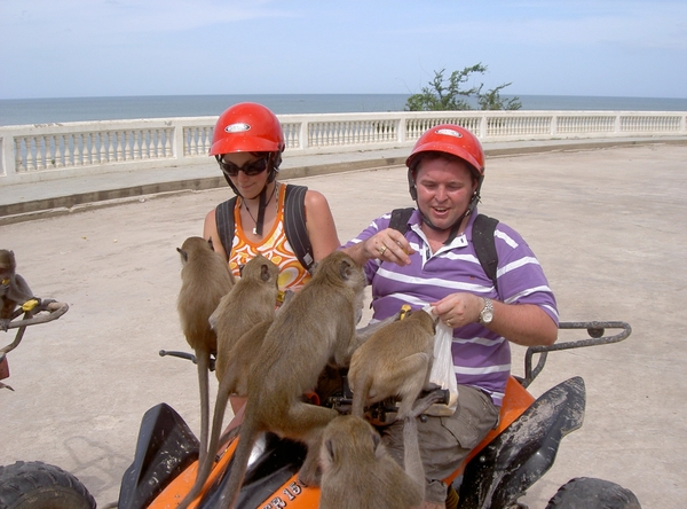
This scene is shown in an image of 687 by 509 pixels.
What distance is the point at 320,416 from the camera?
7.38 ft

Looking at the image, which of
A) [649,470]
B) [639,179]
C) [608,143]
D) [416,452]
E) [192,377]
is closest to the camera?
[416,452]

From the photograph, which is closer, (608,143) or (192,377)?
(192,377)

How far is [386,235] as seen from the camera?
2.66 meters

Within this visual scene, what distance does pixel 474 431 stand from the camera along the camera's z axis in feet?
8.36

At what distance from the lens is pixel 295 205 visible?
3.40 metres

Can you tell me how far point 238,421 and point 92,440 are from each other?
2221 millimetres

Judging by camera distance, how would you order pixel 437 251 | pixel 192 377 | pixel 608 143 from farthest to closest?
pixel 608 143 → pixel 192 377 → pixel 437 251

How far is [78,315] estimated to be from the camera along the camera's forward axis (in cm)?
687

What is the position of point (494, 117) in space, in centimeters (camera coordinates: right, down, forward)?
(528, -480, 2519)

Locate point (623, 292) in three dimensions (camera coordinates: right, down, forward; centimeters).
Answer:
(297, 41, 761)

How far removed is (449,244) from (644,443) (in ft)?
8.28

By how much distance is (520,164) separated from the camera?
20703mm

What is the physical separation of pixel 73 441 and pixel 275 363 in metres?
2.84

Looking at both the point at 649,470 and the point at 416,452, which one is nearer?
the point at 416,452

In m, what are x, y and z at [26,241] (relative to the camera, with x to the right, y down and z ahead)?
(-4.50, -0.19, 10.21)

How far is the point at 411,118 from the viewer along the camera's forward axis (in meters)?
23.1

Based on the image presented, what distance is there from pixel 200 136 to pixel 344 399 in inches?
649

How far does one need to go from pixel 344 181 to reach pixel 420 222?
44.2 ft

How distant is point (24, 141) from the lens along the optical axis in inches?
562

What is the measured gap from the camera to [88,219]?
1195cm

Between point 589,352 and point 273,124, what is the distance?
4068 millimetres

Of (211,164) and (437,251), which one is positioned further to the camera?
(211,164)
